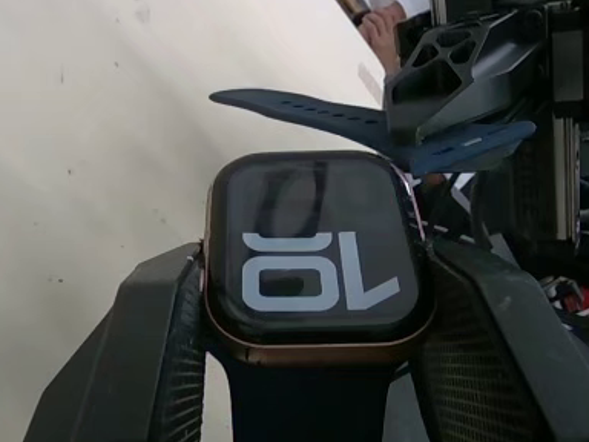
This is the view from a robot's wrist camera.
Question: Distance between the spot at column 427, row 361 and the spot at column 485, row 295 please
(in meters) No need to be exact.
Answer: 0.02 m.

Question: Between the spot at column 8, row 246 and the spot at column 427, row 361, which is further from where the shot was taken?
Answer: The spot at column 8, row 246.

Question: What is the range offset of the spot at column 240, row 71 behind the spot at column 485, row 295, in meters? No need to be exact.
Answer: 0.25 m.

Question: How much more distant than the spot at column 57, row 296 is the spot at column 48, row 54, in meters? No need to be exact.
Answer: 0.04 m.

Question: Can you tell how far the spot at column 385, row 277 is from the camera, in meters? No need to be exact.
Answer: 0.09 m.

Question: Distance of the spot at column 385, row 277 relative to the spot at column 240, row 71, in meters? No need to be exact.
Answer: 0.26 m.

Question: How far off is the spot at column 48, row 54 from the spot at column 57, row 296, in meters? No need to be exact.
Answer: 0.09 m.

